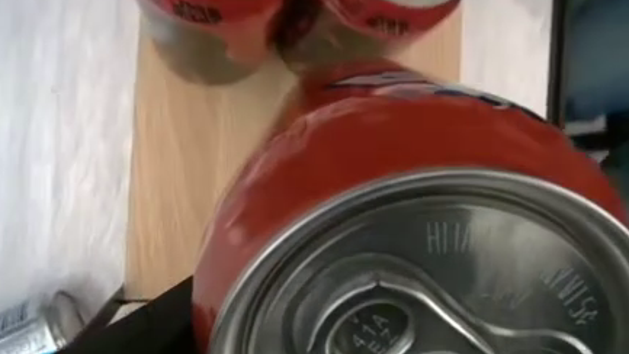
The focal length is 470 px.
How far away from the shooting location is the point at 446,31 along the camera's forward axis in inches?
11.98

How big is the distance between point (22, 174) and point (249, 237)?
27.8cm

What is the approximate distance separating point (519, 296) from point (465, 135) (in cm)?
2.3

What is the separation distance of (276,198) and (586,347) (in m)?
0.048

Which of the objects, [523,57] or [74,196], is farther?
[523,57]

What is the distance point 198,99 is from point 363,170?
0.221 meters

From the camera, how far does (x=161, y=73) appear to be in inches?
10.34

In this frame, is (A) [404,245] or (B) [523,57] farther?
(B) [523,57]

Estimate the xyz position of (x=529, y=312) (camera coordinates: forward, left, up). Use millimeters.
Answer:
(61, -29, -18)

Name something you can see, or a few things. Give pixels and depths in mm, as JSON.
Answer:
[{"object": "canned beverage", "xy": [417, 211], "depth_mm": 59}]

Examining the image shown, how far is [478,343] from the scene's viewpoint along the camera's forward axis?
0.194 feet

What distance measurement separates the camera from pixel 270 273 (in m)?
0.060

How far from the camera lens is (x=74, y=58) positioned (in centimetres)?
29.6

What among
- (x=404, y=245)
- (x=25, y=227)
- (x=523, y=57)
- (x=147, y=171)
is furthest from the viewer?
(x=523, y=57)

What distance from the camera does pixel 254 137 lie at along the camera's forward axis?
10.73 inches

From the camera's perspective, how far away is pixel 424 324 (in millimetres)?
59

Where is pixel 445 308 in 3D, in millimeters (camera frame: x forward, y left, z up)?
(59, -17, -17)

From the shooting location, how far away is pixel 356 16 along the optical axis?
17.0cm
